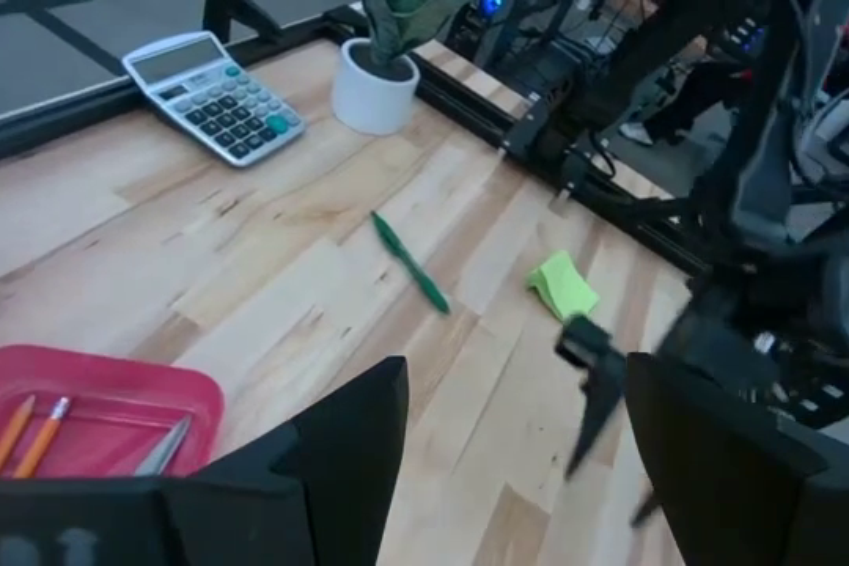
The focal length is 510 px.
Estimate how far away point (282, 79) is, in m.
0.642
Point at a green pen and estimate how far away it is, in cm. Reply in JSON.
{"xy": [387, 235], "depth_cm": 53.8}
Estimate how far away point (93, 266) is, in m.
0.395
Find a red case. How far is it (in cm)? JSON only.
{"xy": [132, 395], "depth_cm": 34.1}
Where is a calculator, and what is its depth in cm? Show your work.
Position in the image: (195, 84)
Opposite edges: (153, 43), (271, 151)
Size in the image = √((271 - 153)² + (151 - 43)²) = 160 px
Real size ≈ 15.5 cm
Distance = focal length · real size / size in the image = 510 · 15.5 / 160 = 49.4 cm
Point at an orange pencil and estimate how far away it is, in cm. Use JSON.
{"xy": [19, 417], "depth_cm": 31.1}
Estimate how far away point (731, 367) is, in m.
0.324
